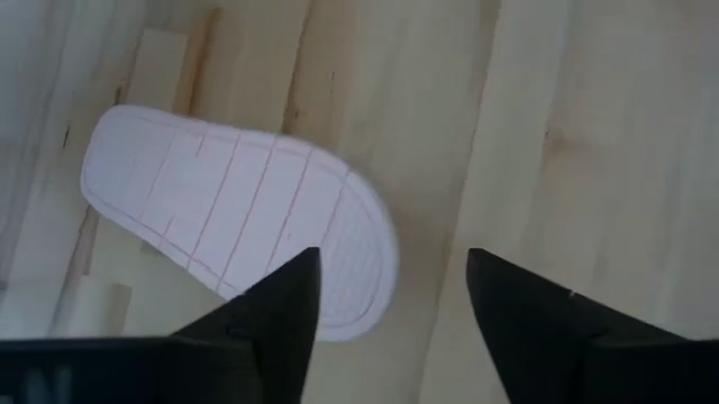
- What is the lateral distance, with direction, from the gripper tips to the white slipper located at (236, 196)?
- Left: 8.2 cm.
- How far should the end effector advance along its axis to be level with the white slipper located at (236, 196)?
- 10.0 cm.
